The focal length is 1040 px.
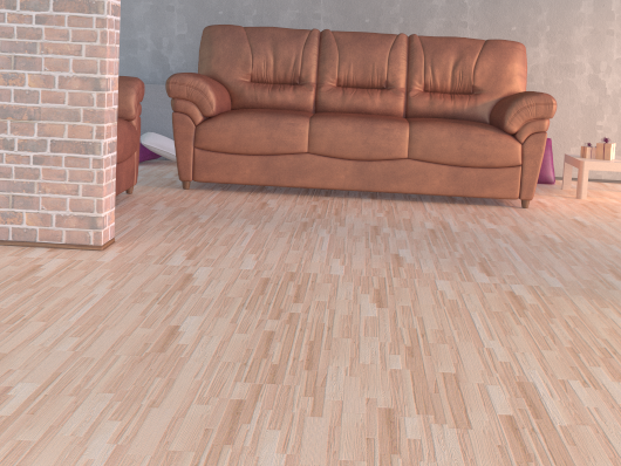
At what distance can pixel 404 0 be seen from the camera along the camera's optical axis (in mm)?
7343

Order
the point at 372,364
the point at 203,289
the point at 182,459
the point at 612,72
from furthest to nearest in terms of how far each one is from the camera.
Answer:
the point at 612,72 > the point at 203,289 > the point at 372,364 > the point at 182,459

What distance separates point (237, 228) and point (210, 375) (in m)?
2.16

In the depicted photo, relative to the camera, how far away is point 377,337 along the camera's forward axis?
2924 mm

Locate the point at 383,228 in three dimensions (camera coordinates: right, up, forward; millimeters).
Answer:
(343, 20, 4851)

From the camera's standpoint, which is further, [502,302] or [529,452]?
[502,302]

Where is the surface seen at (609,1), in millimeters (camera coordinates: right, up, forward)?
(2133, 1648, 7271)

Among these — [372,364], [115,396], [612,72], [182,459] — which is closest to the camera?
[182,459]

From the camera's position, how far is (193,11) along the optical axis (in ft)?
24.4

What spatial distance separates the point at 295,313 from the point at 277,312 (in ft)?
0.19

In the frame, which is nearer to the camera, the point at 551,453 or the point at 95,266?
the point at 551,453

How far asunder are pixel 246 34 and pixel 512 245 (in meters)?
2.68

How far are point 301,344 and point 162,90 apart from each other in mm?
4838

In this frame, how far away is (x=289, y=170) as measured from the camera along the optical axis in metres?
5.83

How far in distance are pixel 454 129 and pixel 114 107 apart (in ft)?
7.60

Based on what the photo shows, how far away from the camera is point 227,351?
2.72 m

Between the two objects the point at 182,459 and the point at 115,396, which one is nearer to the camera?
the point at 182,459

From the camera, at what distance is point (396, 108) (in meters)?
6.33

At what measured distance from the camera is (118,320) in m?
2.99

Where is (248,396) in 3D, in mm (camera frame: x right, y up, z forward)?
(-138, -369, 2374)

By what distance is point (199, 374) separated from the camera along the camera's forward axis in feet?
8.28

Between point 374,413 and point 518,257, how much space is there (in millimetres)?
2146

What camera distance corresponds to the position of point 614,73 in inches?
289
